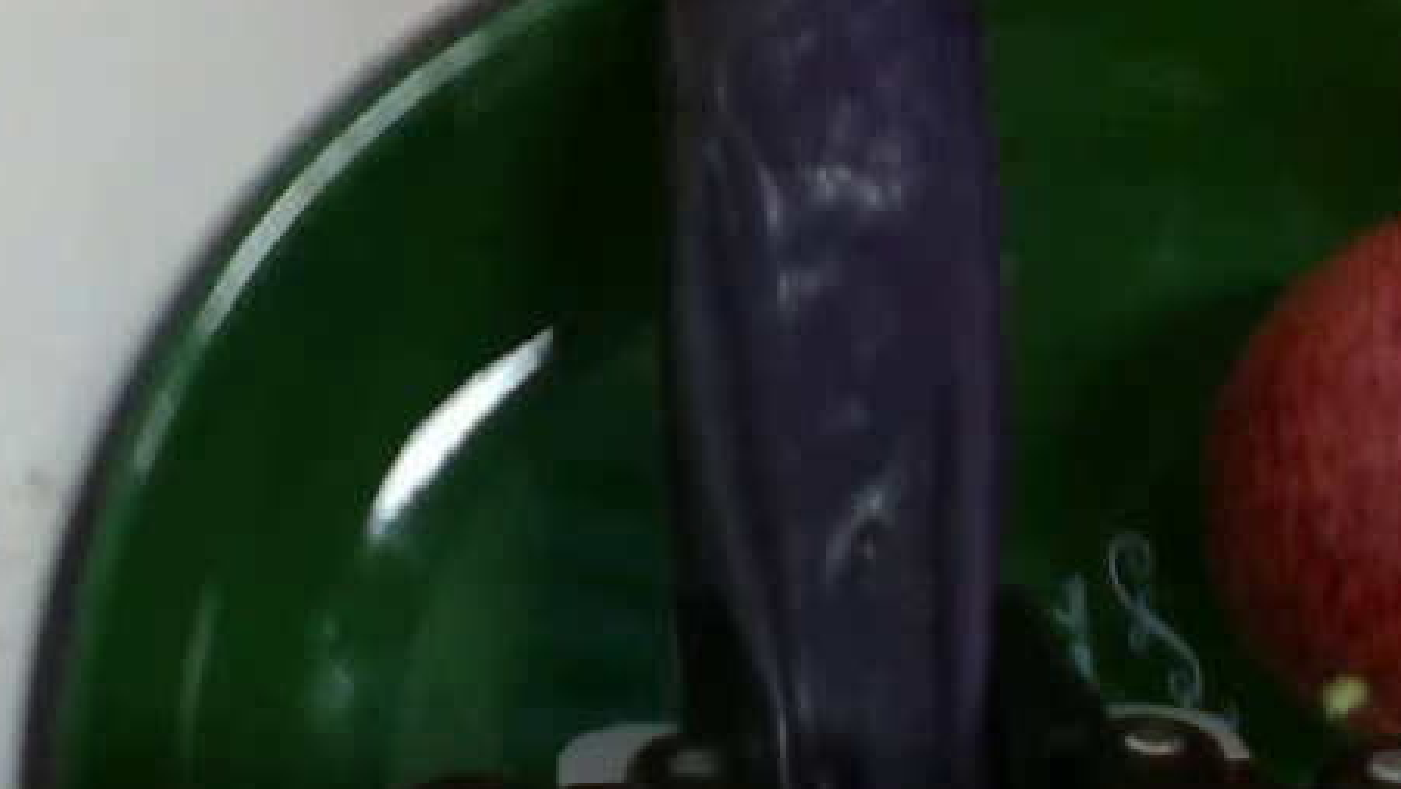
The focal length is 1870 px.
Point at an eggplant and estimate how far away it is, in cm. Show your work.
Location: (834, 361)
Edges: (670, 446), (1005, 425)
Size in pixels = √((1005 − 670)² + (446 − 425)²) = 336 px
Real size ≈ 3.2 cm
Depth = focal length × real size / size in pixels = 1870 × 3.2 / 336 = 17.8 cm
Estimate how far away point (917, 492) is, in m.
0.18
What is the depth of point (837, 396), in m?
0.18
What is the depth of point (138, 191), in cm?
25.7
